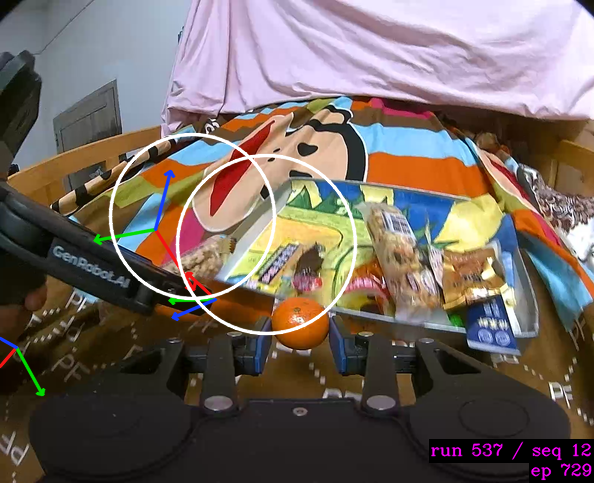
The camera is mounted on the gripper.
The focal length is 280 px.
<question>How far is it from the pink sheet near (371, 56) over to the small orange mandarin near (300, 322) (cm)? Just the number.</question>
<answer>66.9</answer>
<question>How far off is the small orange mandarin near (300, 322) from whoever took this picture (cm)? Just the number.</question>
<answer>13.3</answer>
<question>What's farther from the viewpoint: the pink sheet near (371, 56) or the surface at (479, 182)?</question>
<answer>pink sheet near (371, 56)</answer>
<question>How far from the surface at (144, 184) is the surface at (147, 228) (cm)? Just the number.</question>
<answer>13.3</answer>
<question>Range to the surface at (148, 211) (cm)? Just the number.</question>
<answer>35.7</answer>
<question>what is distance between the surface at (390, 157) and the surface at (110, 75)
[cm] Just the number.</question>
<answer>156.5</answer>
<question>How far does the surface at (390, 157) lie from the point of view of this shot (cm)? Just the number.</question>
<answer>45.8</answer>
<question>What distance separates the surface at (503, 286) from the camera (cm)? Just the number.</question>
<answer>19.1</answer>
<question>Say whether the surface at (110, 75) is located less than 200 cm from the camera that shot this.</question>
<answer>yes</answer>
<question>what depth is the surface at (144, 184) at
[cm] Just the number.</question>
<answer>43.2</answer>
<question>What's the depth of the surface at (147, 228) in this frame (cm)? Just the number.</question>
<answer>35.2</answer>
